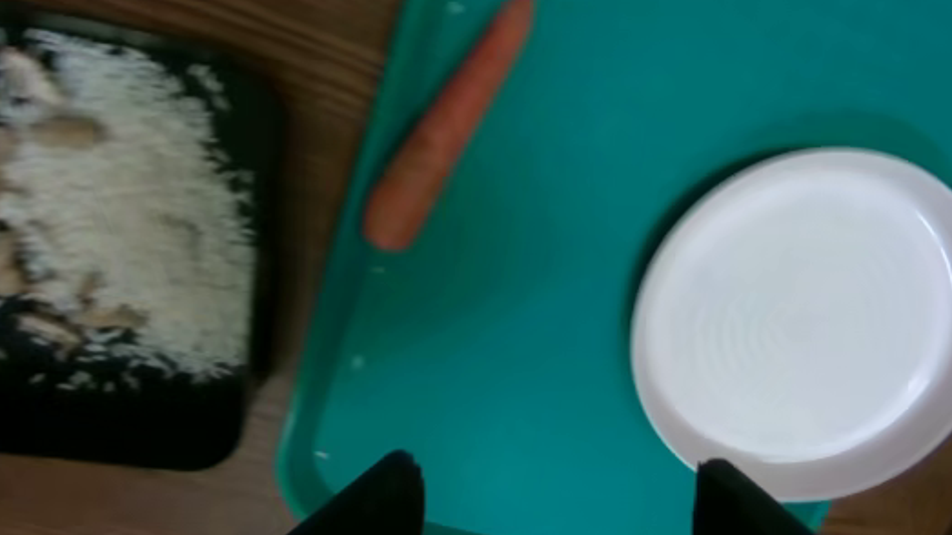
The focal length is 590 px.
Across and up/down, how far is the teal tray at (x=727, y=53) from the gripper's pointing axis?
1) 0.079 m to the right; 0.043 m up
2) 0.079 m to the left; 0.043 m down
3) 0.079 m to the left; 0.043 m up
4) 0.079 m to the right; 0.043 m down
1)
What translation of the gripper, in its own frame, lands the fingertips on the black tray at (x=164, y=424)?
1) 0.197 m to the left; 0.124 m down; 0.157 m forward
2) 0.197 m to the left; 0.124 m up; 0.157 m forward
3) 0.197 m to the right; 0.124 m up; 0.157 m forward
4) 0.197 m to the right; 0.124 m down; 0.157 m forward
1)
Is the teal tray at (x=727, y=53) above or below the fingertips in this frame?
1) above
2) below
1)
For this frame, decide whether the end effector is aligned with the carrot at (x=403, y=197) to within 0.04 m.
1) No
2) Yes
1)
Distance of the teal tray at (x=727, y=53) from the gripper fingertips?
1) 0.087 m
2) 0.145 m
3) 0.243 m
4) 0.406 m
3)
